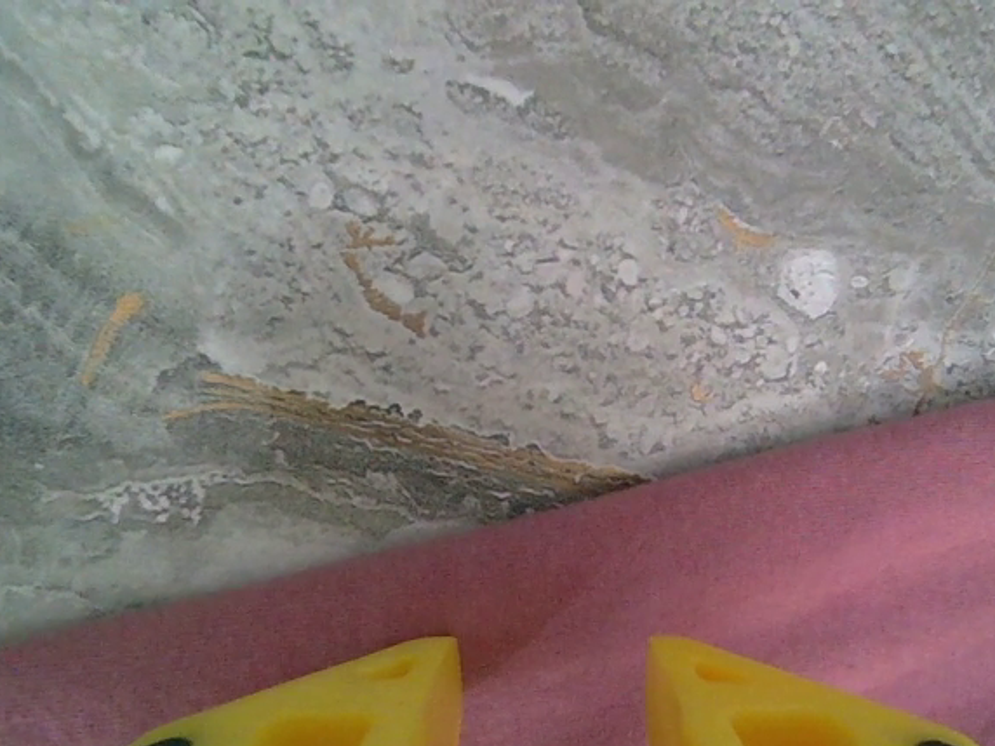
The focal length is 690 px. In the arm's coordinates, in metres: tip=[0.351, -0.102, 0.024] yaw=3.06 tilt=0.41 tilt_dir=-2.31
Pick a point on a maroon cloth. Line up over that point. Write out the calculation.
Maroon cloth: pixel (903, 564)
Spot straight below the gripper: (544, 661)
Offset right in the picture ≈ 0.058 m
Offset up in the picture ≈ 0.009 m
Picture right, in the arm's axes = (cos(yaw), sin(yaw)) = (cos(3.06), sin(3.06)) = (-0.997, 0.082)
Picture up, in the arm's axes = (-sin(yaw), cos(yaw)) = (-0.082, -0.997)
Move = offset right × picture right + offset up × picture up = 0.058 × (-0.997, 0.082) + 0.009 × (-0.082, -0.997) = (-0.059, -0.004) m
Target = tip + move = (0.351, -0.102) + (-0.059, -0.004) = (0.292, -0.106) m
Length of the move = √((-0.059)² + (-0.004)²) = 0.059 m
Lined up before the move (within 0.02 m)? 0.059 ≥ 0.02, so no
